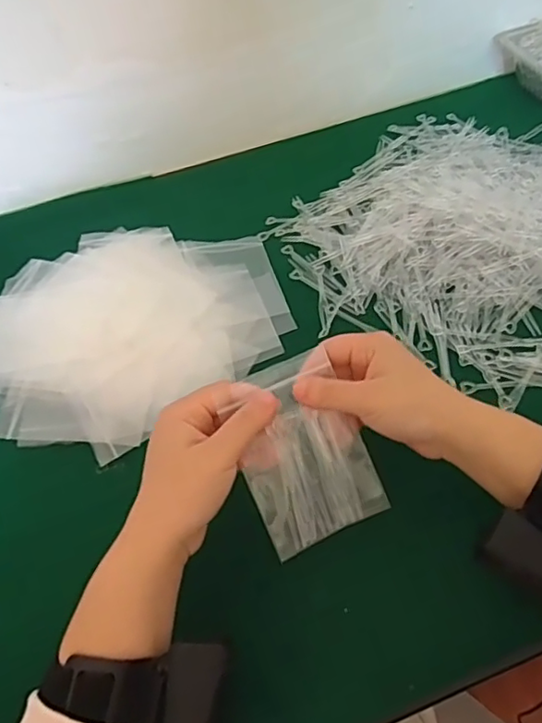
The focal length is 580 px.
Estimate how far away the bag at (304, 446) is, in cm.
39.0
